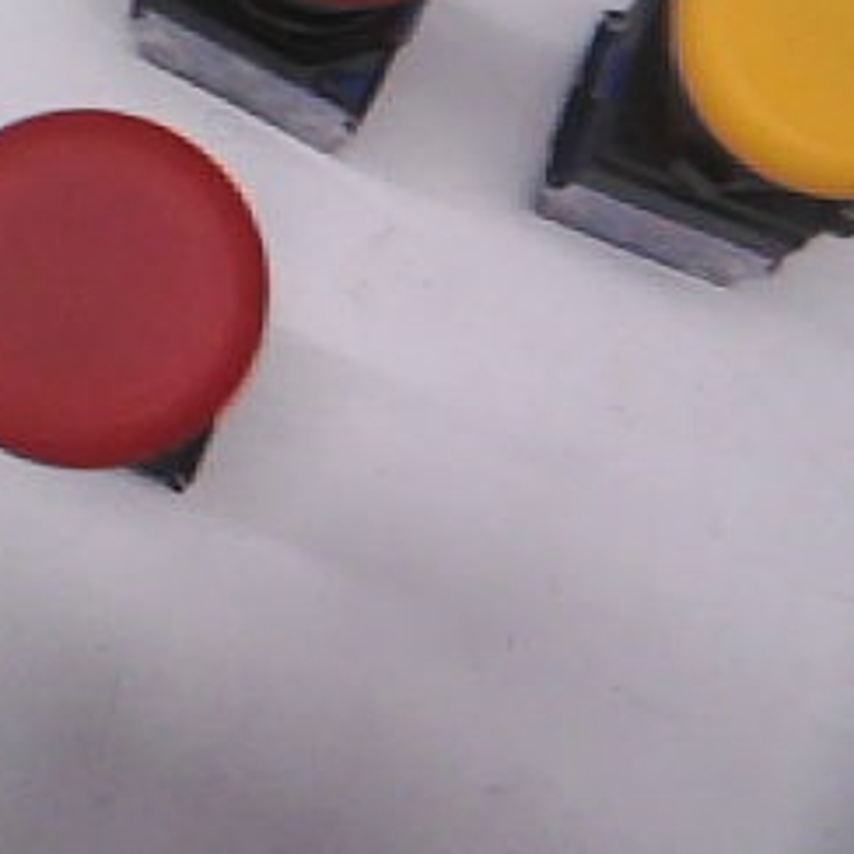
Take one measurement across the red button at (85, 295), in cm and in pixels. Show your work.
True span: about 3.8 cm
Edges: (85, 113), (85, 467)
Span in pixels = 467 - 113 = 354 px
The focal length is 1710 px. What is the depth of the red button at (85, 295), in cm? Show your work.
Depth = focal length * true span / span in pixels = 1710 * 3.8 / 354 = 18.4 cm
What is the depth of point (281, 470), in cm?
25.3
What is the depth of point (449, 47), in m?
0.27
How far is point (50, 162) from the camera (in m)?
0.18
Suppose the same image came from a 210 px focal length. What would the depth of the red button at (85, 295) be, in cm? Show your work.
Depth = focal length * true span / span in pixels = 210 * 3.8 / 354 = 2.3 cm
